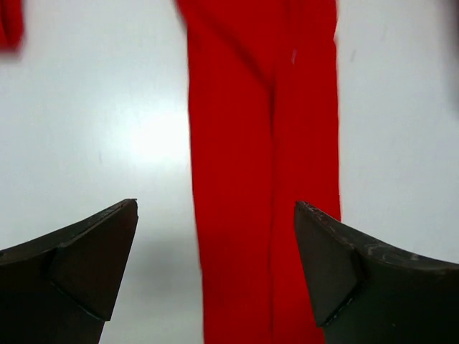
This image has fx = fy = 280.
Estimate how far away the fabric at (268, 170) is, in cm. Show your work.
True size ≈ 21.9 cm
Edge pixels: (192, 172), (338, 170)
Apparent size = sqrt((338 - 192)^2 + (172 - 170)^2) = 146 px
Depth = focal length * true size / apparent size = 280 * 21.9 / 146 = 42.0 cm
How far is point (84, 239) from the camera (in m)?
0.10
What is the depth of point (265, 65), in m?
0.40
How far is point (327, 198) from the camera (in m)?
0.42
